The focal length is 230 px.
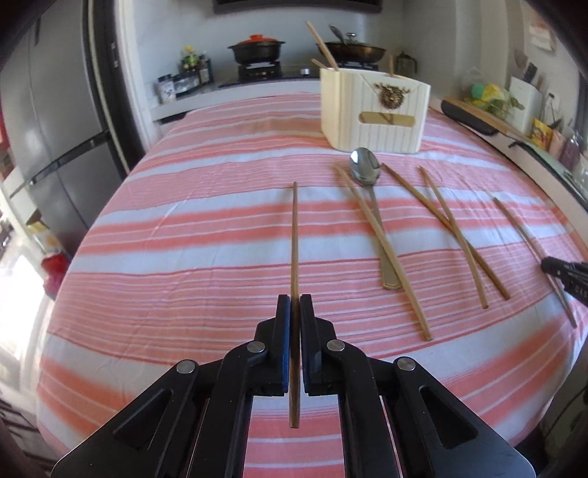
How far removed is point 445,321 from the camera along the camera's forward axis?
132 mm

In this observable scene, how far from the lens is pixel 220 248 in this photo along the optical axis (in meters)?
0.193

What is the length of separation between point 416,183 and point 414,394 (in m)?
0.272

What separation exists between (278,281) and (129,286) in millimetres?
138

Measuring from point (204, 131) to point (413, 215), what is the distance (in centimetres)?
44.0

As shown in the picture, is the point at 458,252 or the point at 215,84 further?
the point at 215,84

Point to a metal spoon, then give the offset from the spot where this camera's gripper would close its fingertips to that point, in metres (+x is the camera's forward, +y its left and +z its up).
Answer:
(368, 177), offset (0.121, -0.091, 0.114)

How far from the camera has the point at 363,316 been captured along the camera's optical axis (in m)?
0.144

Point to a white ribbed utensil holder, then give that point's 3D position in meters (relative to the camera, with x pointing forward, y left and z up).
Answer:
[373, 110], at (0.267, -0.115, 0.187)

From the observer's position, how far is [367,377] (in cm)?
6.0

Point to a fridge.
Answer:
(48, 129)

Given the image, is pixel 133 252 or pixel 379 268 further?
pixel 133 252

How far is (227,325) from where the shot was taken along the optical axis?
14.3 cm

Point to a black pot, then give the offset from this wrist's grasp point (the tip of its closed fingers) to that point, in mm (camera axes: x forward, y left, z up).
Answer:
[257,50], offset (538, 139, 822)

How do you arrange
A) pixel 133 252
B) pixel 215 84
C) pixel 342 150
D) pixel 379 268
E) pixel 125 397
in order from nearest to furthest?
pixel 125 397 → pixel 379 268 → pixel 133 252 → pixel 342 150 → pixel 215 84

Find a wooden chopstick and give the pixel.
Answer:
(294, 235)

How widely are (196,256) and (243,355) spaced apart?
5.43 inches

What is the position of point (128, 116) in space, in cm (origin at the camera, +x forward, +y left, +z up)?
(52.9, 55.6, 42.9)

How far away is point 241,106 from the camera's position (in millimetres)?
583

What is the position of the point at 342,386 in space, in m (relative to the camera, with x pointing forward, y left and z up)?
(0.061, -0.016, -0.046)

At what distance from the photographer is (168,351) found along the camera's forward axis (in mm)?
128

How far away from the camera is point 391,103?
25.5cm
